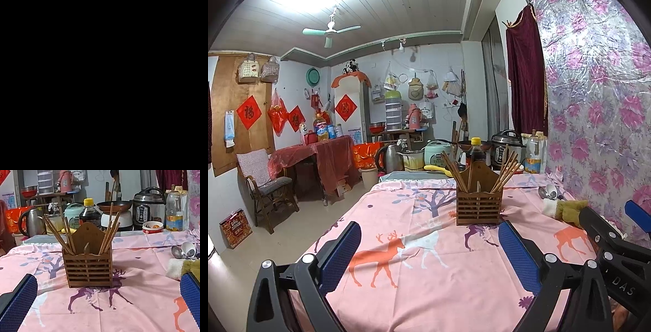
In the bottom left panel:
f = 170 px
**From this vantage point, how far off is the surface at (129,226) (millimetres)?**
1167 millimetres.

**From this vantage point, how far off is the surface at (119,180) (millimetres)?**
2380 millimetres.

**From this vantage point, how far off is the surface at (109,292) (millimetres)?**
509 millimetres.

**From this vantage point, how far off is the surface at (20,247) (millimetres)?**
902 millimetres.

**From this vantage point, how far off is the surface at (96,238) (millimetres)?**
550 millimetres.

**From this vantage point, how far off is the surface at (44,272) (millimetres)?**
649 millimetres.

